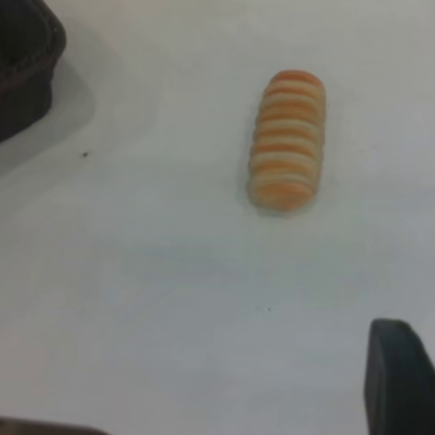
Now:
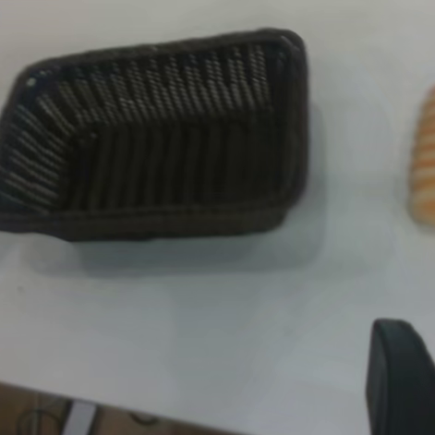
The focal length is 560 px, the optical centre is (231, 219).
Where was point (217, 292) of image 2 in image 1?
[52, 277]
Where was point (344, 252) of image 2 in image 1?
[186, 234]
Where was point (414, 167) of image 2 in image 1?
[254, 151]
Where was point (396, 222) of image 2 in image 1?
[237, 204]
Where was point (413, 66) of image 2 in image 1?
[257, 54]
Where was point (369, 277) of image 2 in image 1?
[210, 259]
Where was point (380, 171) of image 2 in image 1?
[224, 155]
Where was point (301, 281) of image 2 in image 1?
[142, 264]
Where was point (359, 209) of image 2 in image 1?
[203, 191]
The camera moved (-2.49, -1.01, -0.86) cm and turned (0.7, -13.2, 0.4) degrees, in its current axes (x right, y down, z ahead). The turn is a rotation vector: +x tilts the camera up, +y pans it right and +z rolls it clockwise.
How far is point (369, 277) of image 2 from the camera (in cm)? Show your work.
In image 1: (210, 259)
Lens distortion: small
With the camera's turn undone = (210, 259) rotated by (-0.7, 13.2, -0.4) degrees = (341, 266)
Disparity in x = 341 - 369 = -28 px
Pixels from centre = 341 - 231 = 110 px
Depth = (focal length * move right - pixels from centre * move ahead) / disparity = (560 * (-2.49) - 110 * (-0.86)) / (-28) = (-1394.4 - (-94.6)) / (-28) = -1299.8 / (-28) = 46.4 cm
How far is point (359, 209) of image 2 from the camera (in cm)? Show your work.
In image 1: (203, 191)
Lens distortion: small
With the camera's turn undone = (203, 191) rotated by (-0.7, 13.2, -0.4) degrees = (333, 197)
Disparity in x = 333 - 359 = -26 px
Pixels from centre = 333 - 231 = 102 px
Depth = (focal length * move right - pixels from centre * move ahead) / disparity = (560 * (-2.49) - 102 * (-0.86)) / (-26) = (-1394.4 - (-87.72)) / (-26) = -1306.68 / (-26) = 50.3 cm
